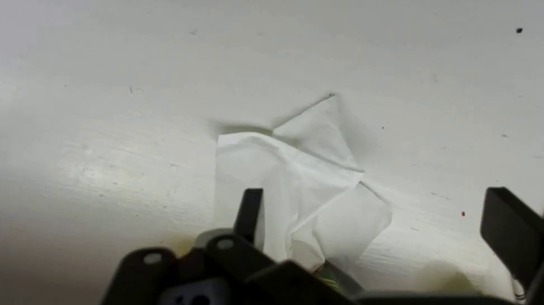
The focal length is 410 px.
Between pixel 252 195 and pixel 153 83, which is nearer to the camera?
pixel 252 195

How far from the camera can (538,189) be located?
0.376 metres

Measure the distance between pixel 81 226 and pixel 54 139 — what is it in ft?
0.242

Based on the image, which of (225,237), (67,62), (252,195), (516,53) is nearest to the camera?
(225,237)

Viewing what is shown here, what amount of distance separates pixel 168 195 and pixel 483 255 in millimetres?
300

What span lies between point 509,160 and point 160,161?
0.311 metres

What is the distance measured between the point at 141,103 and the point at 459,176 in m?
0.282

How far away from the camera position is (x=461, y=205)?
37.2 centimetres

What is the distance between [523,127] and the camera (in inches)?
14.18

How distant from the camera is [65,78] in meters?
0.318

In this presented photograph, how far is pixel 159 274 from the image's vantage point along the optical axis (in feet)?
0.341

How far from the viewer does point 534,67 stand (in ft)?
1.143

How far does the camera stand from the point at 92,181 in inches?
13.28

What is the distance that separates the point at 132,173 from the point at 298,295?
0.277m

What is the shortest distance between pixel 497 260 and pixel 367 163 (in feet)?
0.561

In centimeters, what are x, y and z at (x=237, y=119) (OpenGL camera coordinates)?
(-2.8, 2.7, -33.7)

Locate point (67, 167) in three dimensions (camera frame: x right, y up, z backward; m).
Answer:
(-0.160, -0.012, -0.333)

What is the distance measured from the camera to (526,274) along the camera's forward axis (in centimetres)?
12.6

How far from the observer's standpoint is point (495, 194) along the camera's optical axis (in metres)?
0.146

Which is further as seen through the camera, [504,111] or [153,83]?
[504,111]

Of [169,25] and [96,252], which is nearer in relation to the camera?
[169,25]

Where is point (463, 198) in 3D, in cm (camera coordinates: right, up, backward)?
(17.8, -4.3, -37.1)

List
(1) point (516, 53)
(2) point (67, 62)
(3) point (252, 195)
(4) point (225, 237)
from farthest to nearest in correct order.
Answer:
1. (1) point (516, 53)
2. (2) point (67, 62)
3. (3) point (252, 195)
4. (4) point (225, 237)
